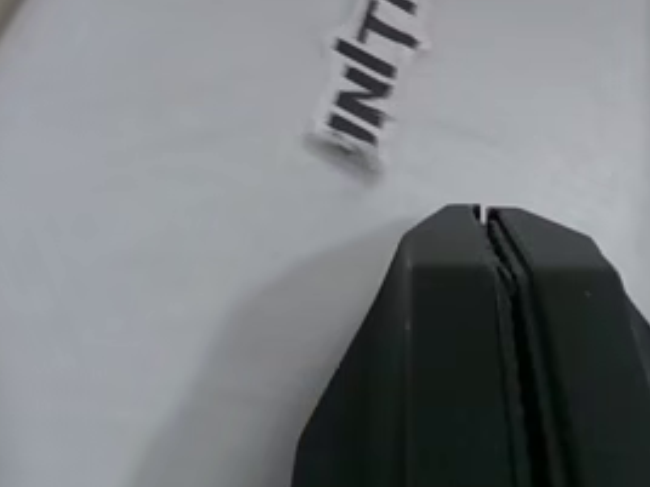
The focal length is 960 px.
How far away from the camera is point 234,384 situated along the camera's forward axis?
9.5cm

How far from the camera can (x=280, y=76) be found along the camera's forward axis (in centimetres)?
11.5

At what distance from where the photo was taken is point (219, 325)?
99mm

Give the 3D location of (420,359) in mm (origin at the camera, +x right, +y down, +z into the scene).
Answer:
(7, 8, 68)

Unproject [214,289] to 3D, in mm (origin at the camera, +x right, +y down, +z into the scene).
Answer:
(-11, 5, 101)

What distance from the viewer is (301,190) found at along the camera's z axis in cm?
10.8

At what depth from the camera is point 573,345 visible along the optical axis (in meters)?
0.07

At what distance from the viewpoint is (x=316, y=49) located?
0.386ft

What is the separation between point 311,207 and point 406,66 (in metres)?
0.02

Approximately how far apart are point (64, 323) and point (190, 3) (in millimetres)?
46

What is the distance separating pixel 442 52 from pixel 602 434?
0.07m

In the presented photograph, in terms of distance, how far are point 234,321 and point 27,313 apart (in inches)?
0.77

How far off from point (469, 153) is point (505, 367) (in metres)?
0.05

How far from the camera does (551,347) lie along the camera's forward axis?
0.223ft

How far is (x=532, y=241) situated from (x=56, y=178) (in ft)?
0.17

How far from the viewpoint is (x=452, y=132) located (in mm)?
114

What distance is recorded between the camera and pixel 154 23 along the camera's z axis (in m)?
0.12

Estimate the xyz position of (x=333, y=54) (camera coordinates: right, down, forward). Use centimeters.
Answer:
(0.1, -2.3, 11.8)
